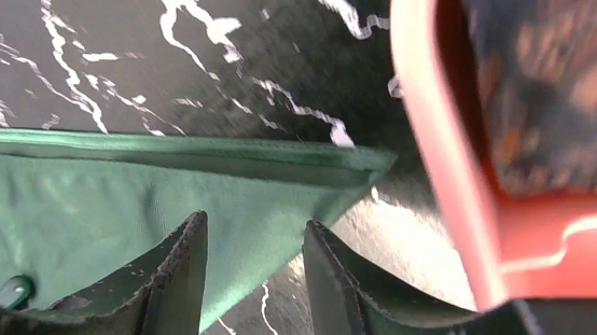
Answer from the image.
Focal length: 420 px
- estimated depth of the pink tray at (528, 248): 2.8 inches
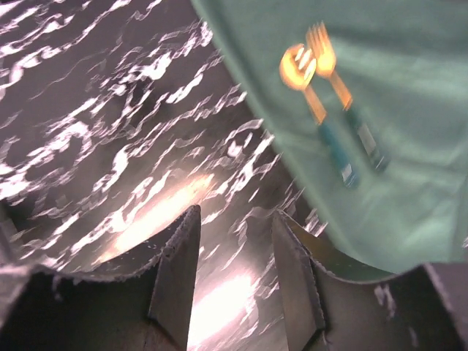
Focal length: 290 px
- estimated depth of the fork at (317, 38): 14.5 inches
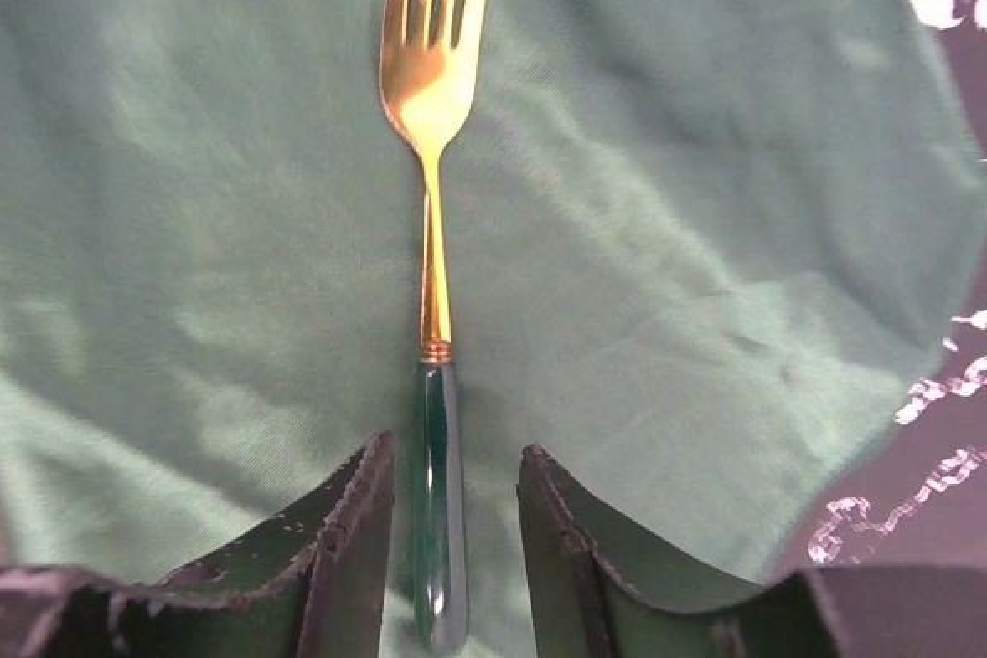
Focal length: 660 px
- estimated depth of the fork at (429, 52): 6.1 inches
